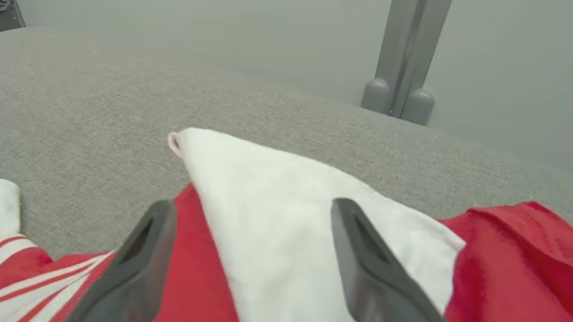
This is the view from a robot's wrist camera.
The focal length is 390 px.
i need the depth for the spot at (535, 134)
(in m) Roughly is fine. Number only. 0.60
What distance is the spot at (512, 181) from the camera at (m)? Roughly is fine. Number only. 0.28
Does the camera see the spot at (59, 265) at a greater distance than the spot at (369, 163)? no
